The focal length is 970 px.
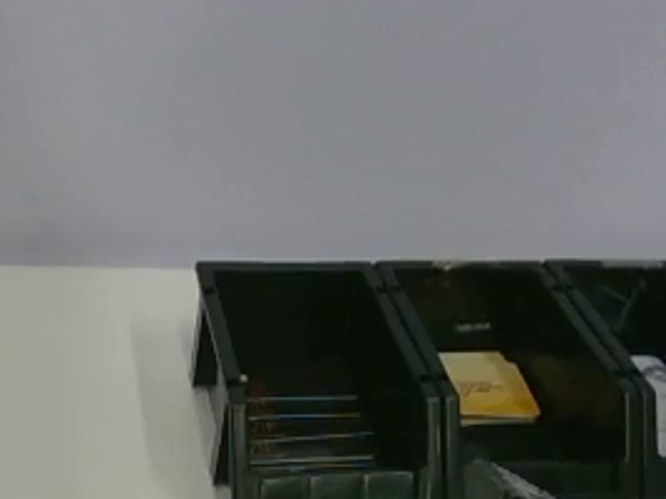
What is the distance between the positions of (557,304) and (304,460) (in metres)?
0.203

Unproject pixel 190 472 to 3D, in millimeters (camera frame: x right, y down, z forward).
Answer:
(-86, 135, 574)

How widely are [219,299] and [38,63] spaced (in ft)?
0.703

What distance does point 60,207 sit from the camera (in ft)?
2.395

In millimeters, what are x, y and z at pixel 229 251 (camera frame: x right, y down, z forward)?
(-84, 3, 783)

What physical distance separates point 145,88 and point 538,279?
0.302 metres

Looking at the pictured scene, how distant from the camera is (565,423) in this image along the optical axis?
25.41 inches

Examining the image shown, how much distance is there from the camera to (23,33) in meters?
0.658

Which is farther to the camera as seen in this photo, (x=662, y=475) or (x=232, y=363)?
(x=662, y=475)

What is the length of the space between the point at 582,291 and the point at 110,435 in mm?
345

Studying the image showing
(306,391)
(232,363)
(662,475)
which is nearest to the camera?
(232,363)

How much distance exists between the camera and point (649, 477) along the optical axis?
592mm

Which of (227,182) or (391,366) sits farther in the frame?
(227,182)

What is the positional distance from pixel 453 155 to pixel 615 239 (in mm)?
174

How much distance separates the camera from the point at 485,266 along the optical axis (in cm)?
69.2

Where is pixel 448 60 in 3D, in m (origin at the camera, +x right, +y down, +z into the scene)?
(0.079, -0.133, 0.741)

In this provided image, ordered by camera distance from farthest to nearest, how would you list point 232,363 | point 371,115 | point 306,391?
point 371,115, point 306,391, point 232,363

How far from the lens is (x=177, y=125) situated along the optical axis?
719mm

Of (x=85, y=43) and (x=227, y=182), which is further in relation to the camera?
(x=227, y=182)

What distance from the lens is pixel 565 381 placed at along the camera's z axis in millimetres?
649

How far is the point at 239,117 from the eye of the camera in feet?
2.383

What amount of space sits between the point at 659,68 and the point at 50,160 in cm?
45.6

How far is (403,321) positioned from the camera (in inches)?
23.90
